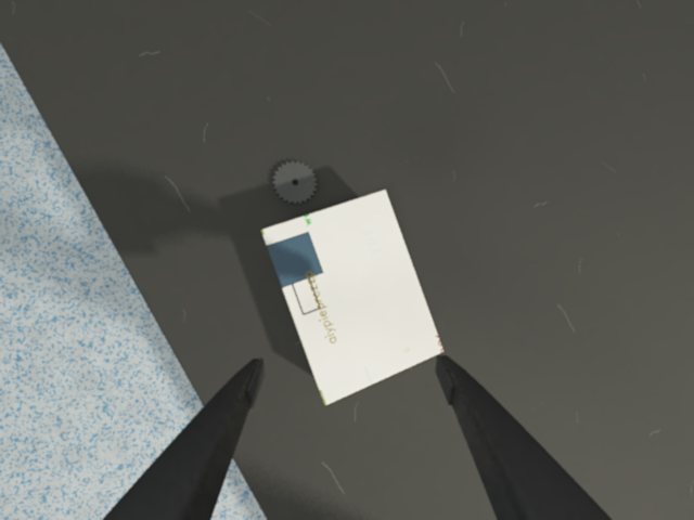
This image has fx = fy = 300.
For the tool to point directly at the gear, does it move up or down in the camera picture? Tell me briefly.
The gripper should go up.
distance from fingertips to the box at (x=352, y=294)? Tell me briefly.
85 mm away.
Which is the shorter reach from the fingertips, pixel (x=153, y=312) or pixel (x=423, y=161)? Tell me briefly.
That would be pixel (x=153, y=312).
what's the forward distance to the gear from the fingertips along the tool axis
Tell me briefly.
Approximately 169 mm.
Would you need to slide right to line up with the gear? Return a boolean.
False
